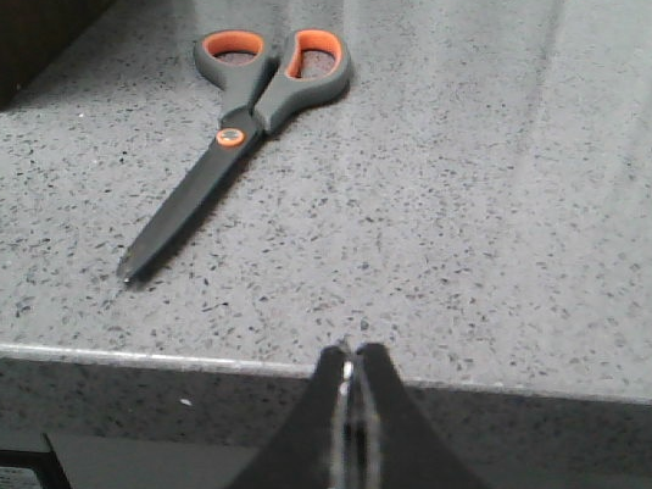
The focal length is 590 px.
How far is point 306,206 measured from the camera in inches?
8.80

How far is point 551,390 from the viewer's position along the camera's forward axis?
6.39 inches

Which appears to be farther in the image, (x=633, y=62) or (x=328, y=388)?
(x=633, y=62)

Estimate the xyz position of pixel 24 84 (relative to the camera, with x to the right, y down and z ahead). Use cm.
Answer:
(-14.0, -7.5, 28.6)

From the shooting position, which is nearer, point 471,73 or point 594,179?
point 594,179

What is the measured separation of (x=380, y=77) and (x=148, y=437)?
209mm

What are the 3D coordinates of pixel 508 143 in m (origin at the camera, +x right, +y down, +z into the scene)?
(0.082, -0.045, 0.262)

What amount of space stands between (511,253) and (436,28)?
0.700 ft

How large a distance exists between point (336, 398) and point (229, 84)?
0.702 feet

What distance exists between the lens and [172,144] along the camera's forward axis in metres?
0.26

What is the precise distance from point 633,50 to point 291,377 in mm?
305

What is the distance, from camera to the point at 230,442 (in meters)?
0.18

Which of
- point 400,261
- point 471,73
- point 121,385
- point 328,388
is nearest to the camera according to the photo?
point 328,388

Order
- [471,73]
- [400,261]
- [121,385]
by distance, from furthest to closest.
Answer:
[471,73], [400,261], [121,385]

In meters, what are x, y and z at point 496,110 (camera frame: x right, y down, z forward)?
(0.083, -0.065, 0.286)

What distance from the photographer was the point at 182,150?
25.2 cm

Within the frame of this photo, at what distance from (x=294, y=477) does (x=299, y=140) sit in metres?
0.20

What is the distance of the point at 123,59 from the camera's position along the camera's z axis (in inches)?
12.46

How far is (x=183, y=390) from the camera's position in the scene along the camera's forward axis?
0.17 meters

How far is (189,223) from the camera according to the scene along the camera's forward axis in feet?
0.70

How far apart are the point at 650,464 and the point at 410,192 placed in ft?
0.39

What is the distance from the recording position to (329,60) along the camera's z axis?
1.066 feet

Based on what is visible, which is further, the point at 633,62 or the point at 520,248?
the point at 633,62
